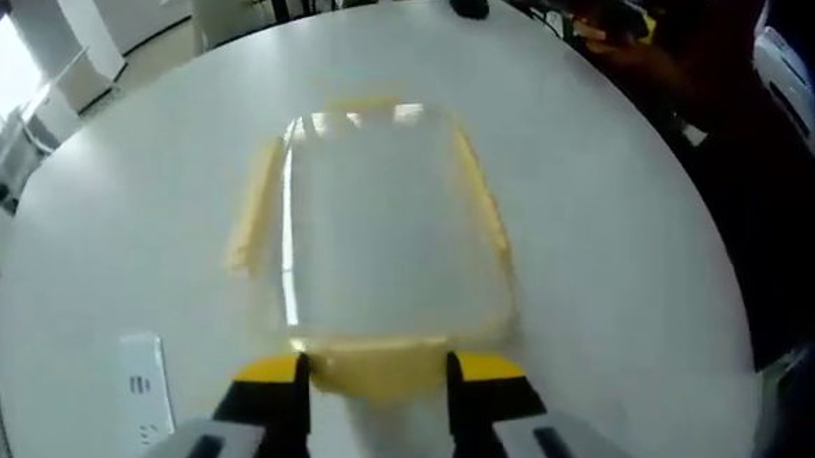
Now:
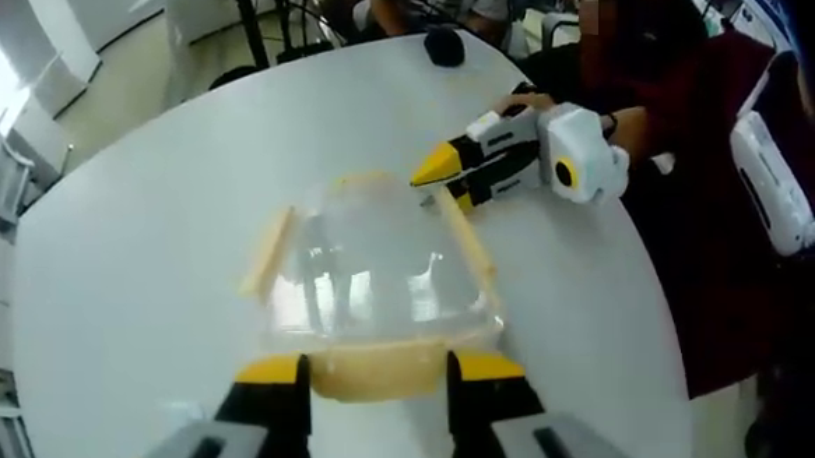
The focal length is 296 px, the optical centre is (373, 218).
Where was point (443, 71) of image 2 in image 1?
[468, 24]
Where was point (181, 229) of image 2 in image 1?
[183, 149]
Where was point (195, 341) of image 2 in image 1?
[170, 261]
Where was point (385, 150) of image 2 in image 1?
[412, 72]
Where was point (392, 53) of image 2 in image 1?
[416, 9]
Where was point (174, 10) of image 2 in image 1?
[200, 13]
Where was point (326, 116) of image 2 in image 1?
[350, 50]
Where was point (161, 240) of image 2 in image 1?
[160, 163]
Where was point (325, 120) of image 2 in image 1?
[349, 53]
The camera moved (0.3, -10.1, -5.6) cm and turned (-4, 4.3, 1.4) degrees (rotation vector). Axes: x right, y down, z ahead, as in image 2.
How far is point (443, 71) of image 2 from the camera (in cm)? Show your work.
Same point in image 1: (468, 24)
Lens distortion: too large to triangulate
Depth by eye ≈ 40.7 cm
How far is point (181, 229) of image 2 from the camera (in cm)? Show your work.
Same point in image 1: (183, 149)
Lens distortion: too large to triangulate
Depth by eye ≈ 30.1 cm
